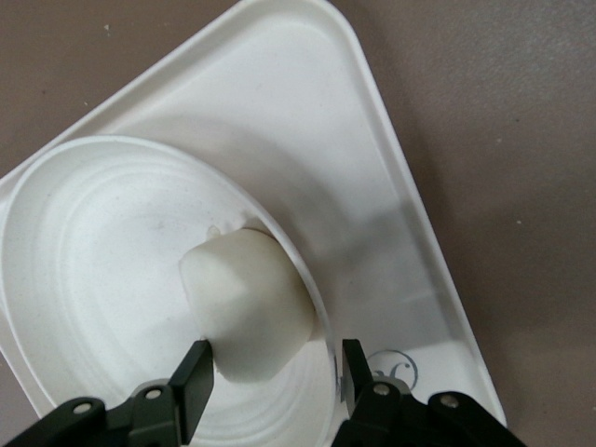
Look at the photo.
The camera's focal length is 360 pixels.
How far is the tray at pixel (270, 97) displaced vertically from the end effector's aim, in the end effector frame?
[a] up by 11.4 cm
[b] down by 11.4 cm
a
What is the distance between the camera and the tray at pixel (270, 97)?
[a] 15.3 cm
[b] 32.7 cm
a
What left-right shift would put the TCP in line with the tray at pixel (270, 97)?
Left by 0.2 cm.
